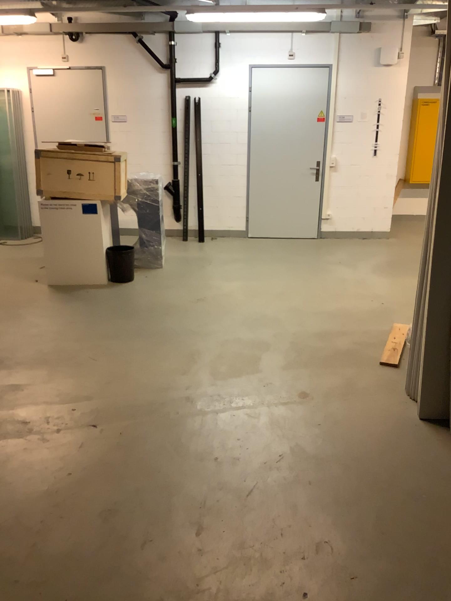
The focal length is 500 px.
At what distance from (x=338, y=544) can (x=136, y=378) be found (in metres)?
1.73

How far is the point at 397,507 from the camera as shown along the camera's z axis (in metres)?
2.21

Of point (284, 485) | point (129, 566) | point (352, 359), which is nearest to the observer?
point (129, 566)

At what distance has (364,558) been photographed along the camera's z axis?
6.41 feet

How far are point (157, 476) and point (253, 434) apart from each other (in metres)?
0.59

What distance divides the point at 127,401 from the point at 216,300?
6.20 ft

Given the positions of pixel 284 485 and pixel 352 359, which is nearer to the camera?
pixel 284 485

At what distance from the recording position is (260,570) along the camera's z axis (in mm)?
1902

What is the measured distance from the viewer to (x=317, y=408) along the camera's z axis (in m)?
2.98

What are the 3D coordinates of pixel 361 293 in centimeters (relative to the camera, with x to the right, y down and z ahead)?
(136, 0, 499)

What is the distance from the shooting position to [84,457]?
254 centimetres

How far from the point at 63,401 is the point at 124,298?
1.90m

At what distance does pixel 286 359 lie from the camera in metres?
3.60

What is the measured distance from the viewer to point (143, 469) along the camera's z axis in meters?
2.45

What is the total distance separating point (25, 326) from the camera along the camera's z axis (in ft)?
13.6

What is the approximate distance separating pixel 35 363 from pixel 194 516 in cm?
185

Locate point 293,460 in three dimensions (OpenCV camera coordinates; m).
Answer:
(0.35, 0.83, 2.52)

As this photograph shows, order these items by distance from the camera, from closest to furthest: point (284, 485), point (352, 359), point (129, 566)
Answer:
point (129, 566), point (284, 485), point (352, 359)

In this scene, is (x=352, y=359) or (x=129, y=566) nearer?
(x=129, y=566)

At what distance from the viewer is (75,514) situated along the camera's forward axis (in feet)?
7.15

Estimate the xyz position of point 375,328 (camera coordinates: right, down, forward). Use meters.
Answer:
(1.25, 0.29, 4.16)

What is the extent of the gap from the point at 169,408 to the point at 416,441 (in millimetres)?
1384
